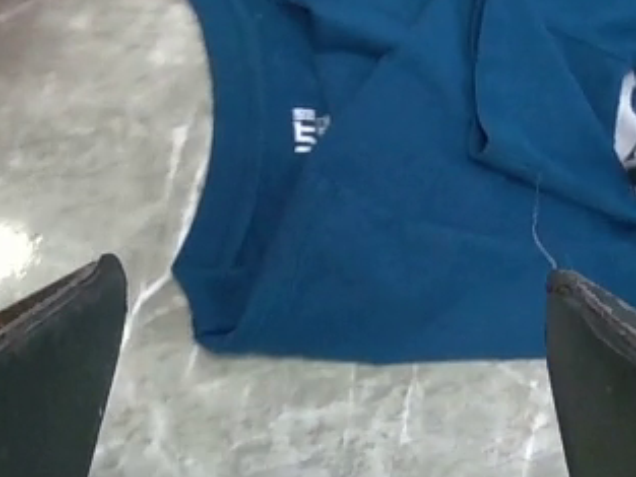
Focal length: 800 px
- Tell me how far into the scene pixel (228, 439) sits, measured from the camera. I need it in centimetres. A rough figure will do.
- 35 cm
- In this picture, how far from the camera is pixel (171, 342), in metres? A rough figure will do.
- 0.34 m
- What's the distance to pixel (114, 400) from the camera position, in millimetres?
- 333 mm
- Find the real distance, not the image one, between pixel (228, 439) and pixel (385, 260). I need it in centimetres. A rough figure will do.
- 10 cm
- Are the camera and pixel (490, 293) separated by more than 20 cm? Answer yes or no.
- Yes
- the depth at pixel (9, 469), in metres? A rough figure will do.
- 0.11 m
